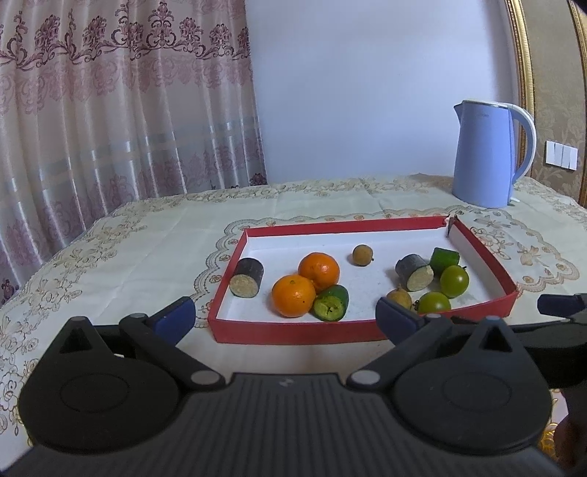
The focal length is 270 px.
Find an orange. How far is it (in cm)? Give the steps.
Location: (292, 292)
Opposite edges: (273, 304), (313, 287)
Span in pixels = √((313 - 273)² + (304 - 287)²) = 43 px
True span ≈ 4.2 cm
Distance from the camera = focal length · true span / span in pixels = 270 · 4.2 / 43 = 26.4 cm
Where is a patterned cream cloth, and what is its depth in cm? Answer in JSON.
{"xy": [156, 250], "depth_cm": 42.7}
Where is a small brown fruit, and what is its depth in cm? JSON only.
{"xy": [361, 254], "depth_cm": 32.6}
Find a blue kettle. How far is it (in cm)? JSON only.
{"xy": [486, 173], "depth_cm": 45.3}
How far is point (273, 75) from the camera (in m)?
1.168
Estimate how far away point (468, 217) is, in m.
0.434
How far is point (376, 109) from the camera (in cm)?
105.6
